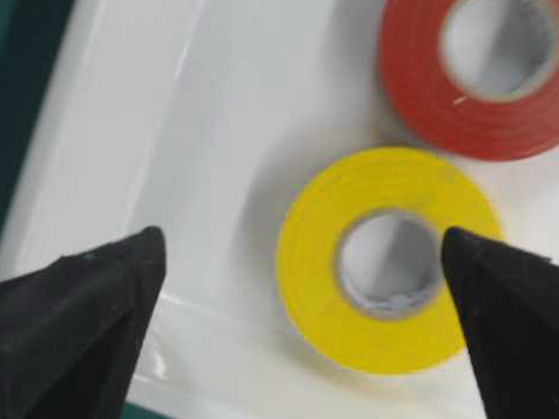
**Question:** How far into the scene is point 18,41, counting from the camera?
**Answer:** That's 25.5 cm.

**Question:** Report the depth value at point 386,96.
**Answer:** I'd estimate 24.8 cm.

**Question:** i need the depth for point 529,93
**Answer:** Estimated at 22.4 cm.

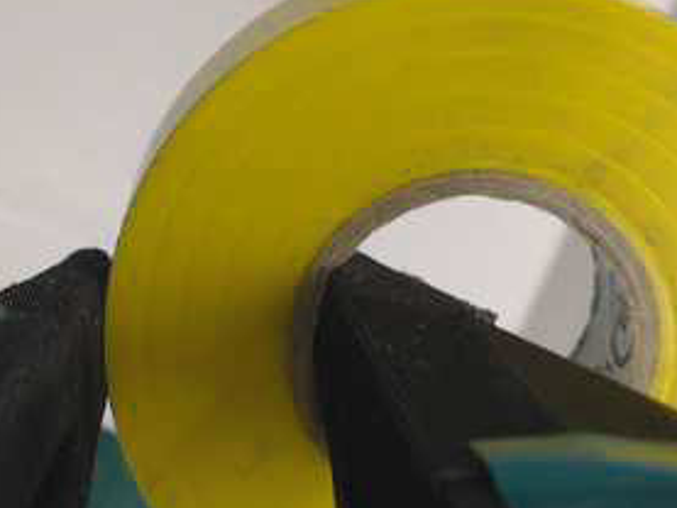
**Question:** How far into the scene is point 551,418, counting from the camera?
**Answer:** That's 10.8 cm.

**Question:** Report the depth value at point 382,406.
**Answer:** I'd estimate 11.1 cm.

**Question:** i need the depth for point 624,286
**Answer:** Estimated at 14.6 cm.

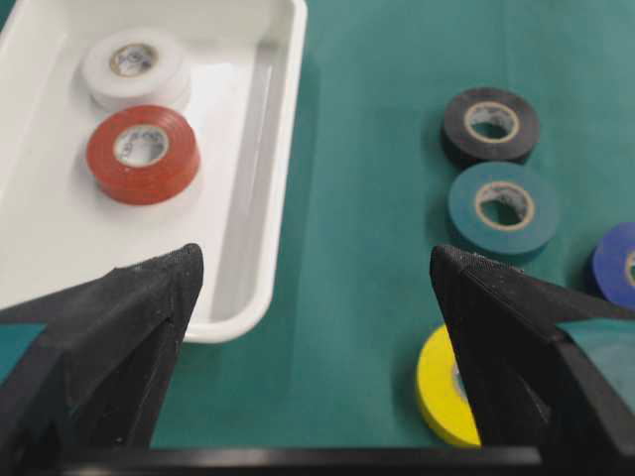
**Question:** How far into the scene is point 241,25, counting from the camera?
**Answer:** That's 49.6 cm.

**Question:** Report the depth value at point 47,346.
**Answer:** I'd estimate 9.4 cm.

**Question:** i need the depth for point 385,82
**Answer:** Estimated at 48.0 cm.

